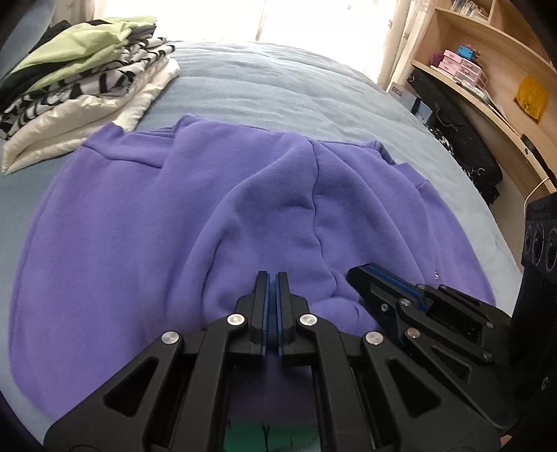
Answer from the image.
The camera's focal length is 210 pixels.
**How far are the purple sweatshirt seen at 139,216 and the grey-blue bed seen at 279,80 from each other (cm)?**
Around 50.9 centimetres.

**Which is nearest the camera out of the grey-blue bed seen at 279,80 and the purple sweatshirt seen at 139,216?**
Pretty sure it's the purple sweatshirt.

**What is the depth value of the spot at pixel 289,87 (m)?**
Somewhere near 0.451 metres.

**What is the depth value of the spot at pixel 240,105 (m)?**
0.341 metres or so.

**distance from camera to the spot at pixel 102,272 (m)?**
Close to 0.103 metres.

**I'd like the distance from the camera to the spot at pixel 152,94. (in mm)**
Around 290 millimetres.

